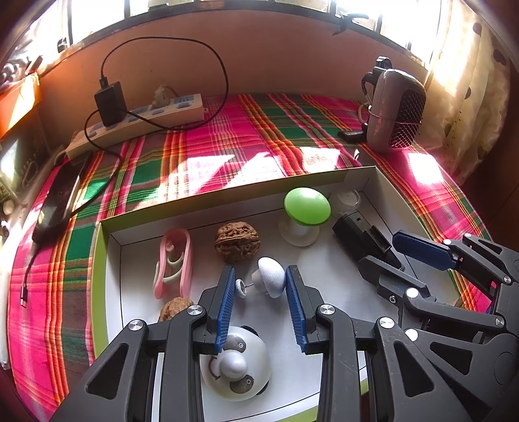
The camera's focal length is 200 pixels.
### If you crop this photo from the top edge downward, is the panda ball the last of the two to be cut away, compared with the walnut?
yes

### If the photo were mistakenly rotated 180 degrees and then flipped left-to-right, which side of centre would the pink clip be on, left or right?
left

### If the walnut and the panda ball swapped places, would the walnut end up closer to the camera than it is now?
yes

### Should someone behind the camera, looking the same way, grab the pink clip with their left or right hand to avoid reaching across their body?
left

